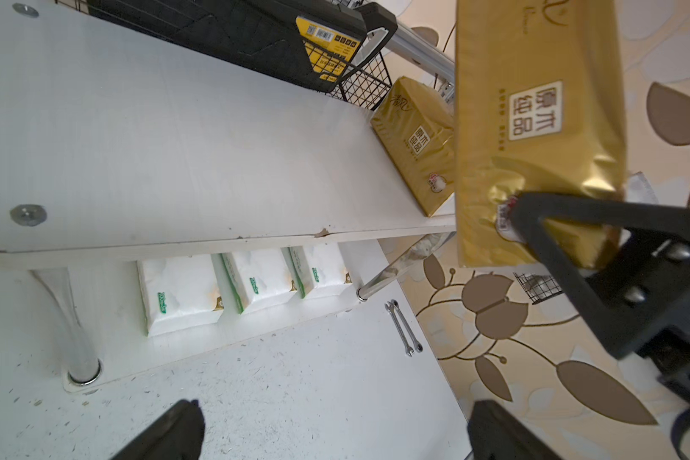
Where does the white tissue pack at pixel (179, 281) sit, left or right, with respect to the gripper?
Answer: Left
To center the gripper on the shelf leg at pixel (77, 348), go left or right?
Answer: Left
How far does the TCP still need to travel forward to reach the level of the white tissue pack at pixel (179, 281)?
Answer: About 25.7 cm
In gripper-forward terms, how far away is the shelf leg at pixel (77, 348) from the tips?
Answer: About 12.2 cm
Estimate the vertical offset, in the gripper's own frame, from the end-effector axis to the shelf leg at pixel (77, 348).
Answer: 9.1 cm down
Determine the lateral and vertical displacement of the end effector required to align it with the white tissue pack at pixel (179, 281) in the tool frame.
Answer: 20.9 cm to the left, then 11.2 cm down
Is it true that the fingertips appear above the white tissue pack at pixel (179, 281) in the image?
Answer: No
